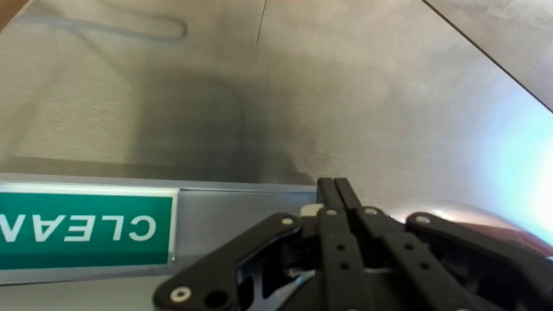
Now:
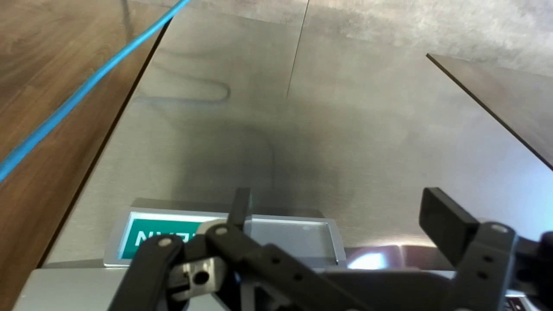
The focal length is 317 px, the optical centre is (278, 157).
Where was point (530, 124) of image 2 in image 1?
[534, 75]
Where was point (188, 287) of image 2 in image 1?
on the gripper
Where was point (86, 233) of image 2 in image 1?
out of view
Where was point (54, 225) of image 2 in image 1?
out of view
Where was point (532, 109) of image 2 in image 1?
[532, 60]
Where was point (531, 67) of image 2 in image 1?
[519, 19]
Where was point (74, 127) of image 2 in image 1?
out of view
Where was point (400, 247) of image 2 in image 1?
hidden
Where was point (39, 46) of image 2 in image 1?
out of view
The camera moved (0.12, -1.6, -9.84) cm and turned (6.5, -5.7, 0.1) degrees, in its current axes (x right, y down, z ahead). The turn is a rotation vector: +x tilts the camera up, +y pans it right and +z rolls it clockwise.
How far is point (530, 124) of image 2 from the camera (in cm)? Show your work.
Same point in image 1: (534, 75)
Lens distortion: small
Without the rotation = (534, 75) rotated by (-6.5, 5.7, -0.1) degrees = (583, 106)
Disparity in x = 583 - 530 = 53 px
Pixels from centre = 583 - 278 = 305 px
Depth = (focal length · move right - pixels from centre · move ahead) / disparity = (317 · 0.12 - 305 · (-9.84)) / 53 = (38.04 - (-3001.2)) / 53 = 3039.24 / 53 = 57.3 cm
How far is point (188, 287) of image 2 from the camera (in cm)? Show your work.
Same point in image 1: it moves with the camera, so can't triangulate
Depth ≈ 11.2 cm
